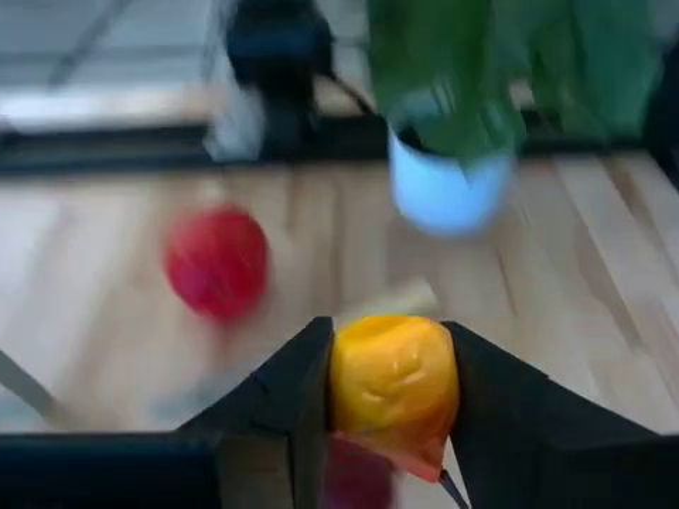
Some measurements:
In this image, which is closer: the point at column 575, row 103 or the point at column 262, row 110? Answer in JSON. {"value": "point at column 575, row 103"}
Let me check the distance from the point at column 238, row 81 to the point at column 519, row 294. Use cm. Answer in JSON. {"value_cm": 30.0}
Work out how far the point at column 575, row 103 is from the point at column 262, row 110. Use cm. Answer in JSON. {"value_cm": 27.8}
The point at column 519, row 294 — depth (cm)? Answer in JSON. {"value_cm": 34.7}
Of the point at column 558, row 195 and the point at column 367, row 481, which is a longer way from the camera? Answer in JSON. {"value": "point at column 558, row 195"}
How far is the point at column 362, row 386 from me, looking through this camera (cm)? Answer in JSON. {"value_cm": 8.2}
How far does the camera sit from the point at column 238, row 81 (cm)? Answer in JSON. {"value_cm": 40.9}
